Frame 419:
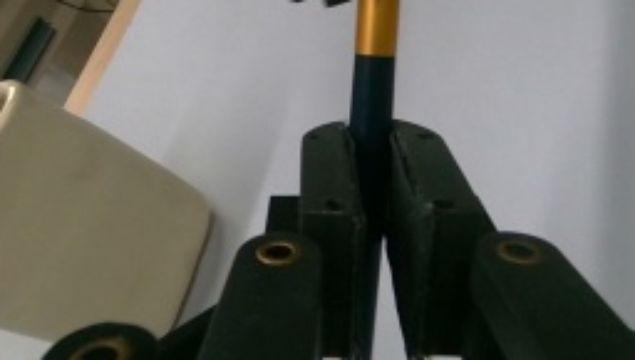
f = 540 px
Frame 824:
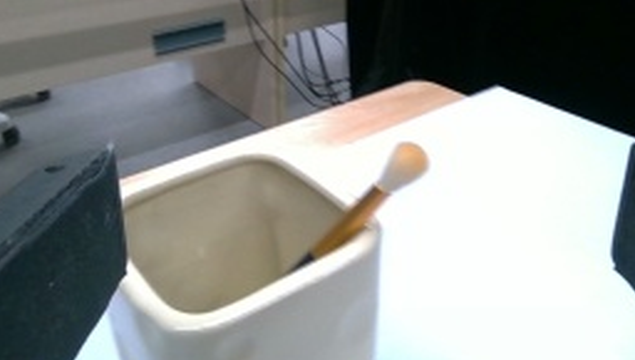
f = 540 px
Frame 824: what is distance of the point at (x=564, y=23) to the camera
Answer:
121.1cm
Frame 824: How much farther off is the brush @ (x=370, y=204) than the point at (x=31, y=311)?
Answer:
10.3cm
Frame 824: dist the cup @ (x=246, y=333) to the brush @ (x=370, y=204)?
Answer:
5.4cm
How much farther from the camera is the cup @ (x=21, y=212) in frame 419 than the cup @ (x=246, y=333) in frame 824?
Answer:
3.4cm
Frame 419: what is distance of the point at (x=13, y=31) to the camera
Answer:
133.7cm
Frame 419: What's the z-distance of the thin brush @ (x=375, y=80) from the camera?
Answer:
8.7cm
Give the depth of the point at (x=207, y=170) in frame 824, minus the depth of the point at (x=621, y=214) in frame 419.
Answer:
5.2cm
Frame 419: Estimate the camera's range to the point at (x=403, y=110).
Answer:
22.4cm
